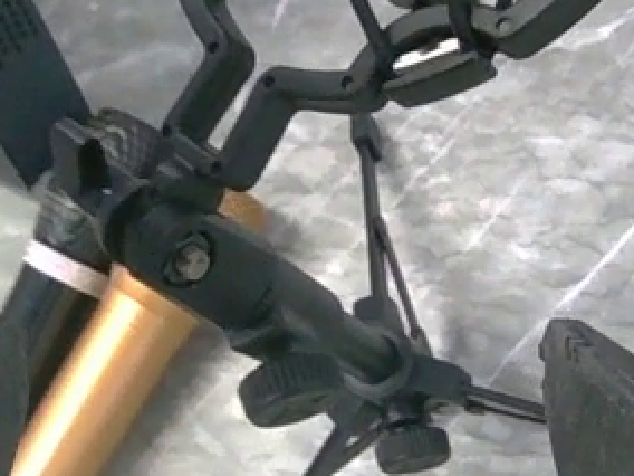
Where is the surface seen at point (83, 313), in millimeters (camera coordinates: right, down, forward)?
(-92, 30, 382)

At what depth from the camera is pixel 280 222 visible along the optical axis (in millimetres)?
388

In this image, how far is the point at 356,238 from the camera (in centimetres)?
37.2

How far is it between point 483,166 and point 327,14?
102 mm

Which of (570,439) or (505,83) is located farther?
(505,83)

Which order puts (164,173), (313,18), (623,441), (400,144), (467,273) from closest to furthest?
(623,441) < (164,173) < (467,273) < (400,144) < (313,18)

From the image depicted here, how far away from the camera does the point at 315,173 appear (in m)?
0.388

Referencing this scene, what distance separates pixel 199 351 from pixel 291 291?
0.624ft

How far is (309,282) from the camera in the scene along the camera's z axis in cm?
20.8

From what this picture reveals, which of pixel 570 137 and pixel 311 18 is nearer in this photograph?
pixel 570 137

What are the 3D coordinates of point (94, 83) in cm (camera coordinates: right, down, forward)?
(-10.3, -7.2, 44.8)

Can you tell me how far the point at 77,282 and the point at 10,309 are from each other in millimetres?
30

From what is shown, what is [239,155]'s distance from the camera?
0.173 metres

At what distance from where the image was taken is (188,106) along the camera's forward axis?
17.6 centimetres

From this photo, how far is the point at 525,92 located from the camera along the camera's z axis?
36.5 centimetres

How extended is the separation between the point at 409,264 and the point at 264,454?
8.8cm

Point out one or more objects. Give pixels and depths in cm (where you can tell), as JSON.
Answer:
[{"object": "small black tripod stand", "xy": [269, 298], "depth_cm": 19.4}, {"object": "black ring-shaped shock mount", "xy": [436, 52]}]

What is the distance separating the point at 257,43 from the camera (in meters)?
0.420
